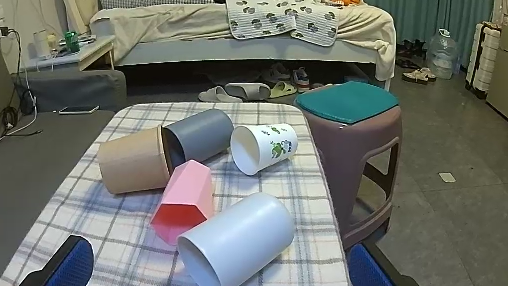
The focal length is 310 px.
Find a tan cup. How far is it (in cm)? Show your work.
Pixel: (135, 163)
Endpoints: (128, 135), (139, 190)
Size in pixels = sqrt((139 - 128)^2 + (190 - 135)^2) = 56 px
True size: about 7.3 cm
Depth = focal length * true size / size in pixels = 310 * 7.3 / 56 = 40.4 cm
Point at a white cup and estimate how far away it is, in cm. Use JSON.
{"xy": [257, 145], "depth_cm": 40.7}
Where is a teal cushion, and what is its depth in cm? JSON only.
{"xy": [351, 102], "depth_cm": 74.4}
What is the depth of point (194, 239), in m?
0.253
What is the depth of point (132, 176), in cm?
37.8
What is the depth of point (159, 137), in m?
0.380
